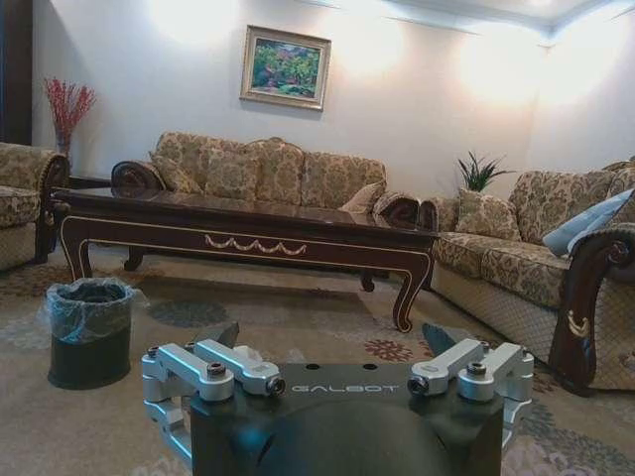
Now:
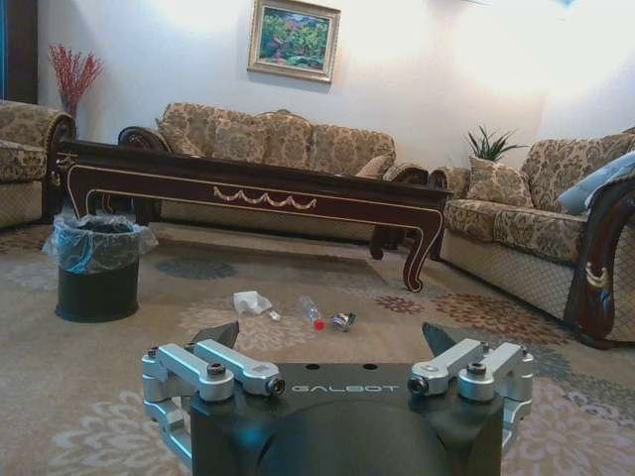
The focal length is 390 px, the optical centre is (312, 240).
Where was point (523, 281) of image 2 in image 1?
[510, 321]
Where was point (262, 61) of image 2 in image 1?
[254, 90]
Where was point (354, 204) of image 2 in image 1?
[344, 249]
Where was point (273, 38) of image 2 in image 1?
[265, 67]
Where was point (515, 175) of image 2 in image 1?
[503, 207]
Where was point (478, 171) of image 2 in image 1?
[467, 203]
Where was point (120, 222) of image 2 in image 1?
[112, 283]
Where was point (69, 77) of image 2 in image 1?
[63, 109]
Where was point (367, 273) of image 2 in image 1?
[358, 310]
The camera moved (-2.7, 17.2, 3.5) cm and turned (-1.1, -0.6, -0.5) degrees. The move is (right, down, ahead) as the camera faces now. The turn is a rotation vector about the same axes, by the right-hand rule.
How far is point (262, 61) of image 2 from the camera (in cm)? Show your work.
In image 1: (254, 90)
Lens distortion: small
Without the rotation = (254, 90) rotated by (1.1, 0.6, 0.5) degrees = (259, 81)
Parallax in y = 81 - 61 = 20 px
Pixels from centre = 81 - 240 = -159 px
Depth = (focal length × move down - pixels from centre × move ahead) / parallax = (390 × 17.2 - (-159) × 3.5) / 20 = (6708 - (-556.5)) / 20 = 7264.5 / 20 = 363.2 cm
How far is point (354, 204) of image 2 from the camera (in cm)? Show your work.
In image 1: (344, 249)
Lens distortion: small
Without the rotation = (344, 249) rotated by (1.1, 0.6, 0.5) degrees = (348, 242)
Parallax in y = 242 - 204 = 38 px
Pixels from centre = 242 - 240 = 2 px
Depth = (focal length × move down - pixels from centre × move ahead) / parallax = (390 × 17.2 - 2 × 3.5) / 38 = (6708 - 7) / 38 = 6701 / 38 = 176.3 cm
